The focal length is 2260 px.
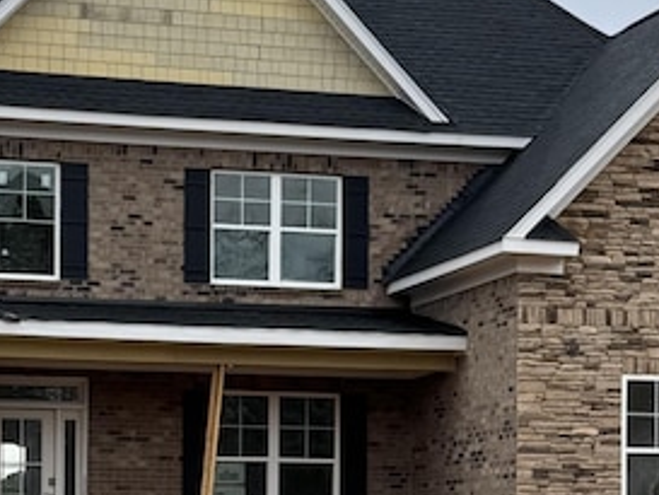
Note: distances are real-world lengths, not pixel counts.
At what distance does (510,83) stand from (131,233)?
578cm

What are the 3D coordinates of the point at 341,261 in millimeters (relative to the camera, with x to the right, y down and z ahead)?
(151, 181, 28364)

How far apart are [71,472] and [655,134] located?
8.17 meters

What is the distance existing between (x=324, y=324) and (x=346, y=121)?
9.08 feet

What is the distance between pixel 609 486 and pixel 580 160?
3629 millimetres

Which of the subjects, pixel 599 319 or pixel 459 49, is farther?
pixel 459 49

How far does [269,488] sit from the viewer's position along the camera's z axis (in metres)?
28.0

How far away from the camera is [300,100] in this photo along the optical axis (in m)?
28.3

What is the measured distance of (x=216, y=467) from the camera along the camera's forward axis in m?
27.6

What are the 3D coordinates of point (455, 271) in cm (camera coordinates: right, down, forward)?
(145, 28, 2622)

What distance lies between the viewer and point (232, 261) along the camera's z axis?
92.3ft

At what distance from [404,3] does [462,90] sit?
2.34 m

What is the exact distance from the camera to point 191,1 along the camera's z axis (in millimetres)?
28269

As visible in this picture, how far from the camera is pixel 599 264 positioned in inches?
1003

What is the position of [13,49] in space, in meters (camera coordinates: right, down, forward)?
(-3.86, -2.41, 27.57)

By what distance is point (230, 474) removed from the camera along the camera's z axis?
2790 cm

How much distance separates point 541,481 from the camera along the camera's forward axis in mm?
24855

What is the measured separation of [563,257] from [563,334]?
0.87 meters

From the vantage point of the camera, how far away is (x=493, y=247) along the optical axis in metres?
24.8
